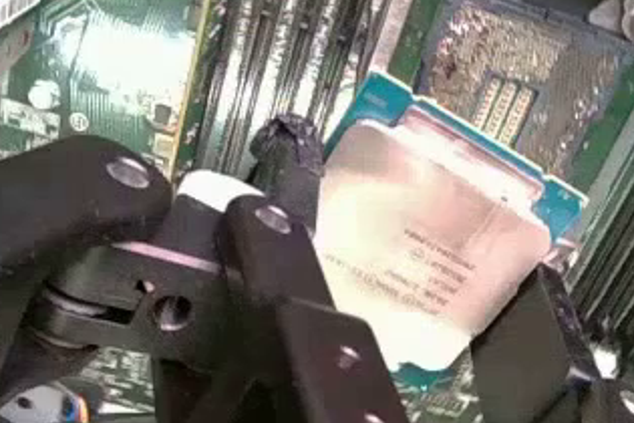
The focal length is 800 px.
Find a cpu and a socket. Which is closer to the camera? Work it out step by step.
Cpu: at (449, 244), depth ≈ 14.6 cm
Socket: at (528, 61), depth ≈ 21.2 cm
Compare the depths: 14.6 < 21.2
Closer to the camera: cpu
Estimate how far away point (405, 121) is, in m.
0.140
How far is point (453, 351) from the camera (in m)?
0.159
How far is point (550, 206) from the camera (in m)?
0.149
